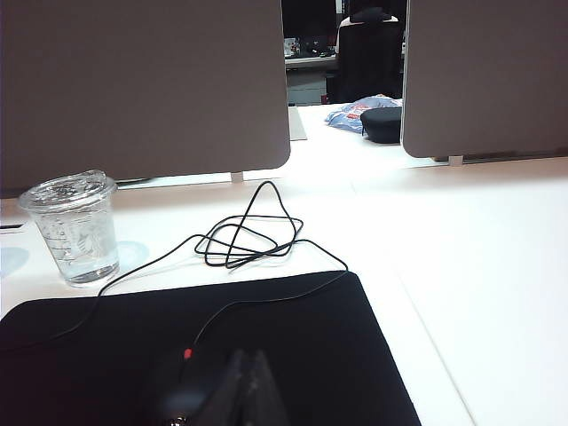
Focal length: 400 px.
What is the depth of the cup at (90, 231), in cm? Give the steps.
Physical span ≈ 12.3 cm
Edge pixels: (57, 178), (114, 271)
Span in the image = √((114 - 57)² + (271 - 178)²) = 109 px
Distance = focal length · physical span / span in the image = 400 · 12.3 / 109 = 45.1 cm
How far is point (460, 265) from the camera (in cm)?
44.9
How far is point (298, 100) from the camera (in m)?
3.683
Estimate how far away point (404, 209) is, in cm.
59.1
